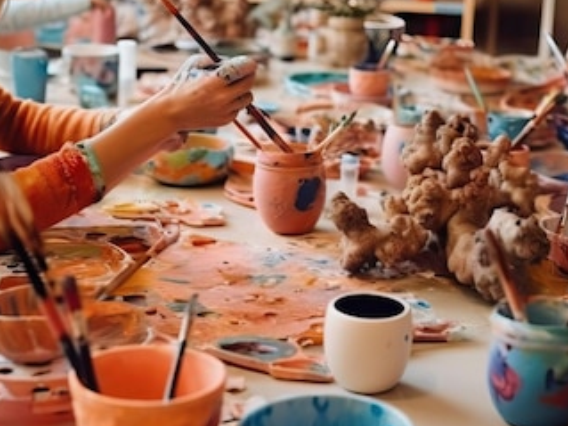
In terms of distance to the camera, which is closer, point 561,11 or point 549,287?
point 549,287

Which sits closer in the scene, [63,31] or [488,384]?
[488,384]

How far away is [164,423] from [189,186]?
0.99 meters

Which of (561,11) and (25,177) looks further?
(561,11)

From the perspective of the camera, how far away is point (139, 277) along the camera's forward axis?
5.48 feet

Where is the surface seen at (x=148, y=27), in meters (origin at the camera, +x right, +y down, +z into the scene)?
(-0.32, -0.44, 3.19)

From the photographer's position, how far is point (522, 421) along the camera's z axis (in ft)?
4.23

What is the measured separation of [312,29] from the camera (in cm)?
314

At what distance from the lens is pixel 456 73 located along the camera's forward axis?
9.62 ft

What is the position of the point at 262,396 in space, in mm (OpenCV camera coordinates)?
(-21, 185, 1353)

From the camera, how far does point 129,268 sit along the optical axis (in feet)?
5.02

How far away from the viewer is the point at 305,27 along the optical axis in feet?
11.1

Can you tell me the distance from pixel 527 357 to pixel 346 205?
453 millimetres

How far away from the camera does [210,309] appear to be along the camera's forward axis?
157 cm

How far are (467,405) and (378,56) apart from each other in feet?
5.30

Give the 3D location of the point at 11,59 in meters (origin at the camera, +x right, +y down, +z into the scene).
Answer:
(-0.52, -0.29, 2.56)

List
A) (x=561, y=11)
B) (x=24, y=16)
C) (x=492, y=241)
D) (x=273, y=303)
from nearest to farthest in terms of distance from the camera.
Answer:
(x=492, y=241), (x=273, y=303), (x=24, y=16), (x=561, y=11)

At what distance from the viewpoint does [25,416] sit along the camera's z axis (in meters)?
1.29

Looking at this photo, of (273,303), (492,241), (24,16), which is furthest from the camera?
(24,16)

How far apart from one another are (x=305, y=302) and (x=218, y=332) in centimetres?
15

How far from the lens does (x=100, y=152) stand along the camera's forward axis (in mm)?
1811

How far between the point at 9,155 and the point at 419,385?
1.03 metres

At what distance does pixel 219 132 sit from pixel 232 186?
332mm
